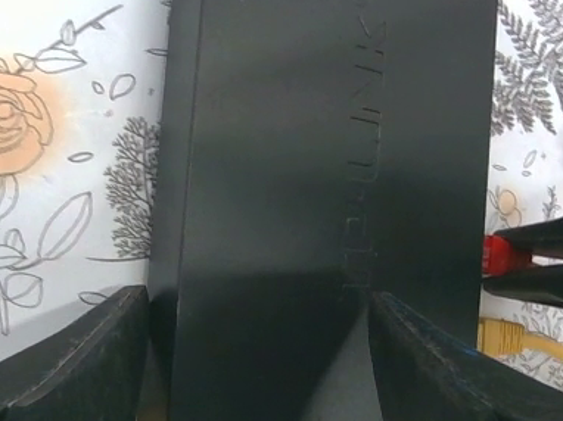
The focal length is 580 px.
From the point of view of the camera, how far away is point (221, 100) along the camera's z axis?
5.44 inches

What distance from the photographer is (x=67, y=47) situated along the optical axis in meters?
0.147

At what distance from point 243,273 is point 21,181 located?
60 millimetres

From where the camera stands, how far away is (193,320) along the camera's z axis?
134 mm

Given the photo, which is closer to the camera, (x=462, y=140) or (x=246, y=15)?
(x=246, y=15)

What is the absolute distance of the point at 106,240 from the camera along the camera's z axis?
152mm

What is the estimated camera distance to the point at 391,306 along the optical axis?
0.424 feet

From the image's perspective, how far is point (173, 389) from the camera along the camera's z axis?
0.431 feet

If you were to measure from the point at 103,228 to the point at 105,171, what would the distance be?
15mm

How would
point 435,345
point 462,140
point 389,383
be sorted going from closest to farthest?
point 435,345 → point 389,383 → point 462,140

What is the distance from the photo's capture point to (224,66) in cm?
13.9

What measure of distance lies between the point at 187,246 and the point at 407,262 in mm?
64

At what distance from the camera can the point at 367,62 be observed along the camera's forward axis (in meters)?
0.157

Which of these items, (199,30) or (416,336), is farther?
(199,30)

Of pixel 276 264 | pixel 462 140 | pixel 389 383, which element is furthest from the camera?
pixel 462 140

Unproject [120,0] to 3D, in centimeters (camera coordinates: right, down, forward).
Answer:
(-4.3, -5.6, 15.4)

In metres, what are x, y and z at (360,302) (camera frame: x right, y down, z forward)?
(0.021, 0.025, 0.155)

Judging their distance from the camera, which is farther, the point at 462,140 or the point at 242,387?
the point at 462,140

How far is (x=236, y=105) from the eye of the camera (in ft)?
0.458

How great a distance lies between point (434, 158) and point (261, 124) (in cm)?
5.5

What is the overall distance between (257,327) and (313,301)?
0.017m

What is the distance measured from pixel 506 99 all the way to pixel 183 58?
0.455 feet

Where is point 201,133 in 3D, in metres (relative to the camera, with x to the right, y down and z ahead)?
(-0.019, -0.018, 0.136)
